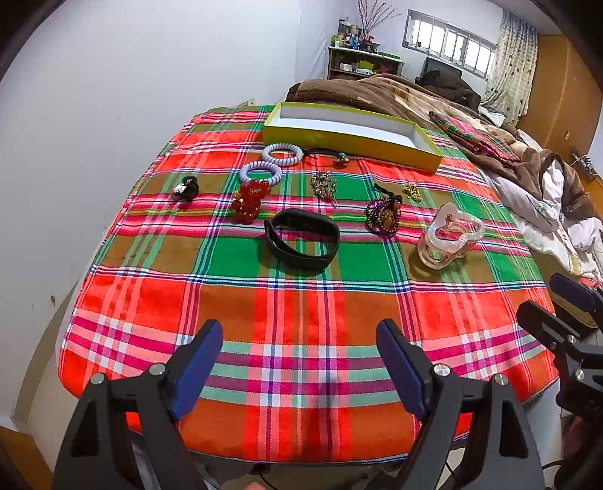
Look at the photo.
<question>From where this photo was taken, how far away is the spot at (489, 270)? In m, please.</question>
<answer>The spot at (489, 270) sits about 0.194m away.</answer>
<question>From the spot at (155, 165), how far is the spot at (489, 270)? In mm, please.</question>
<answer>The distance is about 469mm.</answer>
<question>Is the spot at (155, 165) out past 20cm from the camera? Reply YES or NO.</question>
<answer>YES</answer>
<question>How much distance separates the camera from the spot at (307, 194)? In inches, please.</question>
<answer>It's 9.7in away.</answer>
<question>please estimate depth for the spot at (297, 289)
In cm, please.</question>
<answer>That's 17.2cm.</answer>
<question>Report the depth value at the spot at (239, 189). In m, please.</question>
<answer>Looks like 0.201m.</answer>
